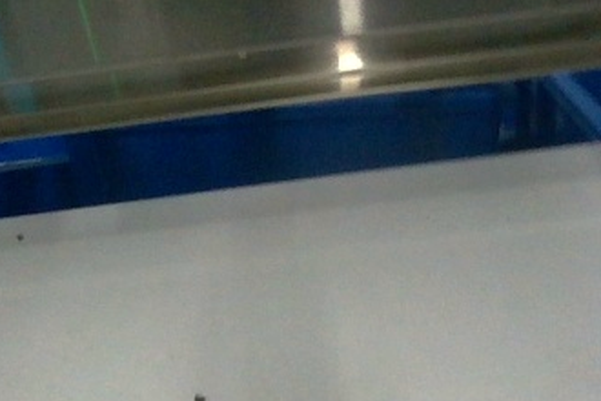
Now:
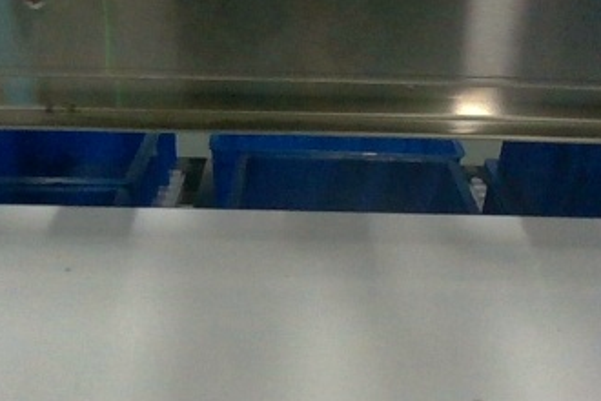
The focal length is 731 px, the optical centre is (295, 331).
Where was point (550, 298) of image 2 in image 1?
[209, 280]
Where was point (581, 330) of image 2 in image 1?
[227, 310]
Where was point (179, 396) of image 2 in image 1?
out of view
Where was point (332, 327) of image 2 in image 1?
out of view
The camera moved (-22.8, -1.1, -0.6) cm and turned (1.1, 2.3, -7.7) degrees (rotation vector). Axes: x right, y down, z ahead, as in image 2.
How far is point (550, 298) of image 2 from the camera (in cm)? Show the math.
Match in image 1: (209, 280)
Lens distortion: small
Corrected for the turn = (209, 280) rotated by (-1.1, -2.3, 7.7) degrees = (186, 281)
Shift in x = 186 - 550 = -364 px
Pixels from centre = 186 - 295 = -109 px
Depth = (focal length * move right - pixels from centre * move ahead) / shift = (731 * (-22.8) - (-109) * (-0.6)) / (-364) = (-16666.8 - 65.4) / (-364) = -16732.2 / (-364) = 46.0 cm
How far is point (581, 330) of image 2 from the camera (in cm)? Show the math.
Match in image 1: (227, 310)
Lens distortion: small
Corrected for the turn = (227, 310) rotated by (-1.1, -2.3, 7.7) degrees = (200, 313)
Shift in x = 200 - 581 = -381 px
Pixels from centre = 200 - 295 = -95 px
Depth = (focal length * move right - pixels from centre * move ahead) / shift = (731 * (-22.8) - (-95) * (-0.6)) / (-381) = (-16666.8 - 57) / (-381) = -16723.8 / (-381) = 43.9 cm
